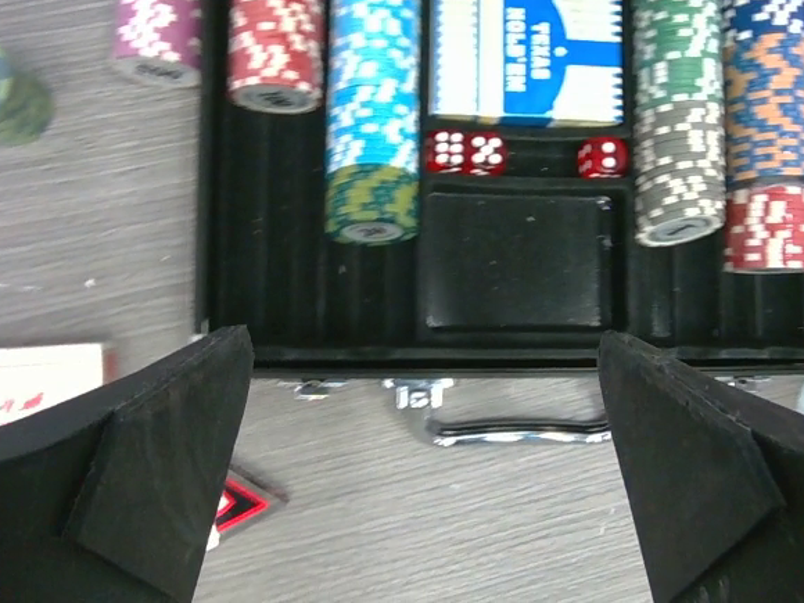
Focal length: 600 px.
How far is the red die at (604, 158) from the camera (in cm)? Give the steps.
Real span: about 2.2 cm
Edge pixels: (578, 158), (627, 158)
Span in the image = 627 - 578 = 49 px
Depth = focal length * real span / span in the image = 600 * 2.2 / 49 = 26.9 cm
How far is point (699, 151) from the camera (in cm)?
26.6
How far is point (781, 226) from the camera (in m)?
0.268
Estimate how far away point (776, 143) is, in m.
0.271
